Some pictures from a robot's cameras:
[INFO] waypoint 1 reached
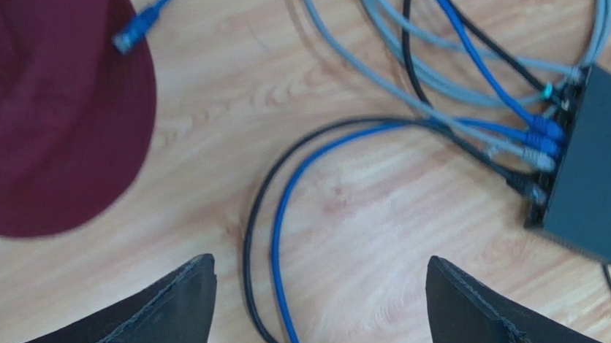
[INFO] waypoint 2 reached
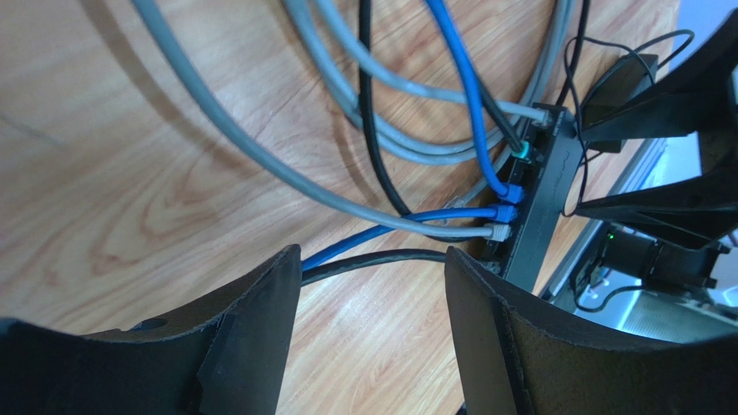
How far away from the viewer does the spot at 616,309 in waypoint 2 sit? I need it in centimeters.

84.9 centimetres

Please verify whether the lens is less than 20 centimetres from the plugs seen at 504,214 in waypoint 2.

nope

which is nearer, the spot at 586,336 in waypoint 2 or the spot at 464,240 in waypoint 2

the spot at 586,336 in waypoint 2

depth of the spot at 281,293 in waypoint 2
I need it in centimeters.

11.4 centimetres

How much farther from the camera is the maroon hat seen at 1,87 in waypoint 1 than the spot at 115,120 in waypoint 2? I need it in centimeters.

16.5 centimetres

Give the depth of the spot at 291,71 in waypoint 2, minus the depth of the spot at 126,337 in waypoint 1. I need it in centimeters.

8.2 centimetres

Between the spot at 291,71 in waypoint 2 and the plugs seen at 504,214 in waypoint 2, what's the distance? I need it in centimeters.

17.8 centimetres

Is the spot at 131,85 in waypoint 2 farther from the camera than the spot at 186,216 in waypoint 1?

nope

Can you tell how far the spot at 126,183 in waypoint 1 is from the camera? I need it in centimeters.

37.1 centimetres

